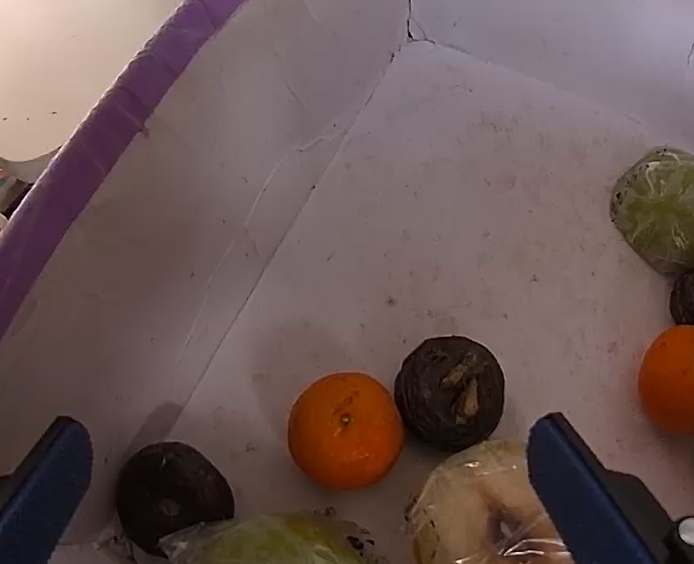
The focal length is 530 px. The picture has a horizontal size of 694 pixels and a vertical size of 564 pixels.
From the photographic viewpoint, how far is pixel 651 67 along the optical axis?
0.748 ft

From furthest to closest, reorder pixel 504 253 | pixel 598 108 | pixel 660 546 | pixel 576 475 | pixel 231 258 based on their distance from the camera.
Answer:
pixel 598 108, pixel 504 253, pixel 231 258, pixel 576 475, pixel 660 546

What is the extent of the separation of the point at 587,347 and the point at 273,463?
0.432 ft

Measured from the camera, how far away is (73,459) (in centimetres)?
9.2

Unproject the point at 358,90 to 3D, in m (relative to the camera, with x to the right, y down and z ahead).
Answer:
(0.006, -0.092, 0.244)

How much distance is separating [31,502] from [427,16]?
27.8 centimetres

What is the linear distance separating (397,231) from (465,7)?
0.429ft

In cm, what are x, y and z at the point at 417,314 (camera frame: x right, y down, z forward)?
(2.8, 1.3, 20.9)

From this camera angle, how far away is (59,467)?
86 millimetres

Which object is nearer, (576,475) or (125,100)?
(576,475)

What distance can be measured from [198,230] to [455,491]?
0.114 meters

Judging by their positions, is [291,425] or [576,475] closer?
[576,475]

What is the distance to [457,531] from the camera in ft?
0.475

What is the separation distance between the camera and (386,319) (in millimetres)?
208

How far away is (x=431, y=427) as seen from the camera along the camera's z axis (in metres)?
0.170

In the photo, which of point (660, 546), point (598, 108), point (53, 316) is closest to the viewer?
point (660, 546)

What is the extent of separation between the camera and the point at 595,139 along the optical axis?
24.7 centimetres

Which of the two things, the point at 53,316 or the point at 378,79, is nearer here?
the point at 53,316

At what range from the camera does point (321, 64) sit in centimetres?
19.9

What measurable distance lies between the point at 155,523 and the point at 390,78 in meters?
0.232

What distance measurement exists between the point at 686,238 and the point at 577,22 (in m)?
0.120

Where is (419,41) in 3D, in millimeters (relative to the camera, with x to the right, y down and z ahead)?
(42, -134, 275)

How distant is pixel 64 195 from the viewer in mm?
103
